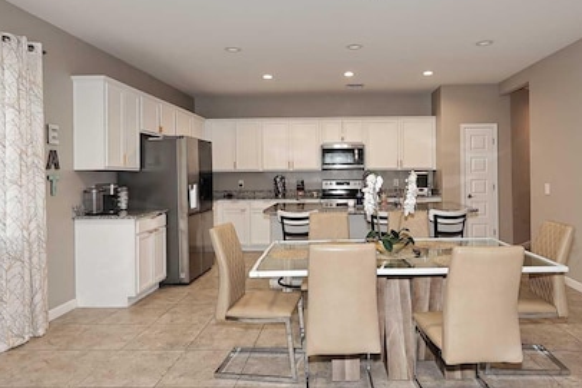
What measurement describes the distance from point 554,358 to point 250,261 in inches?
165

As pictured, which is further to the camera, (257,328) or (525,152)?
(525,152)

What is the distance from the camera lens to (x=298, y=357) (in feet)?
10.7

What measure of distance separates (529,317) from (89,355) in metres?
3.04

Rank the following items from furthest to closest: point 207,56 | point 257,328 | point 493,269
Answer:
point 207,56, point 257,328, point 493,269

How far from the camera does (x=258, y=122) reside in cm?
754

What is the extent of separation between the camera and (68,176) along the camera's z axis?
176 inches

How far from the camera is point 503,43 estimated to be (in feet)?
14.9

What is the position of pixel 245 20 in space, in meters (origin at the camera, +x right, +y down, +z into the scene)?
(-0.39, -1.53, 3.89)

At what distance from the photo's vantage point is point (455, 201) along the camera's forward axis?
6.98 metres

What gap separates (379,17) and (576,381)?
121 inches

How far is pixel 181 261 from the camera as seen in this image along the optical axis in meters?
5.46

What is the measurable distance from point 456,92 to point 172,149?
4420 millimetres

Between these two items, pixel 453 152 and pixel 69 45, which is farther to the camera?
pixel 453 152

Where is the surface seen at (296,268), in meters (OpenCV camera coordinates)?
(0.04, 0.44, 2.69)

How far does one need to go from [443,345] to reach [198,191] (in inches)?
160

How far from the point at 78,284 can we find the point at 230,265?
236 cm

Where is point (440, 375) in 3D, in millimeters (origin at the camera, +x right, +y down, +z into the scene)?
(961, 1156, 2849)

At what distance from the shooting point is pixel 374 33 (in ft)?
13.8

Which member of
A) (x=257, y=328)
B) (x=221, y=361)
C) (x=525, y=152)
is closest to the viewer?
(x=221, y=361)

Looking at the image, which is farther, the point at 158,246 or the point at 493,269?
the point at 158,246

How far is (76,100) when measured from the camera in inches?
177

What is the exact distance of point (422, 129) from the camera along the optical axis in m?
7.25
